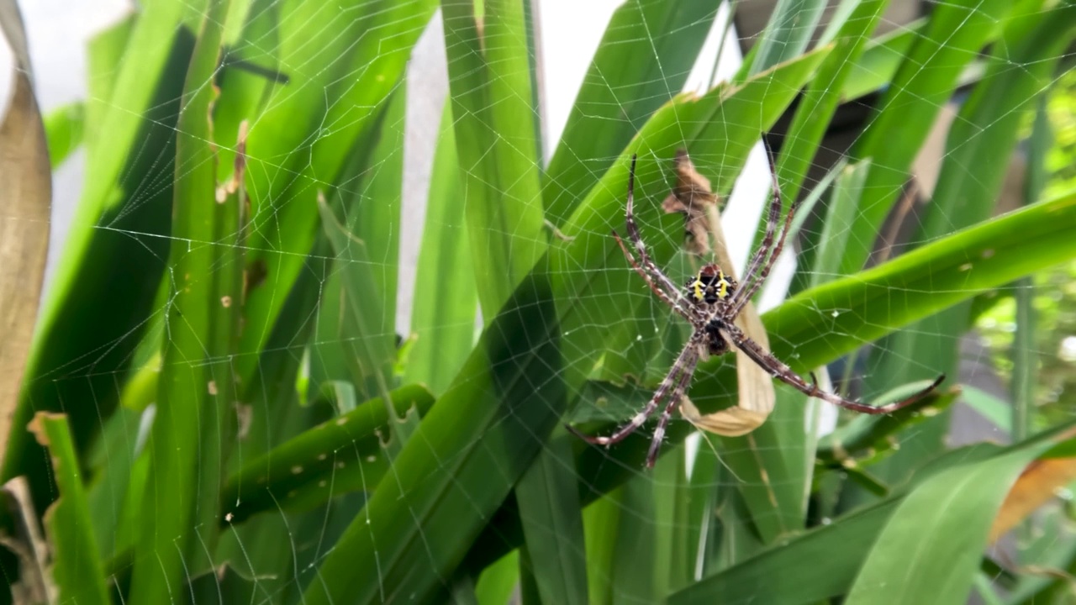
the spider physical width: 5.0 centimeters
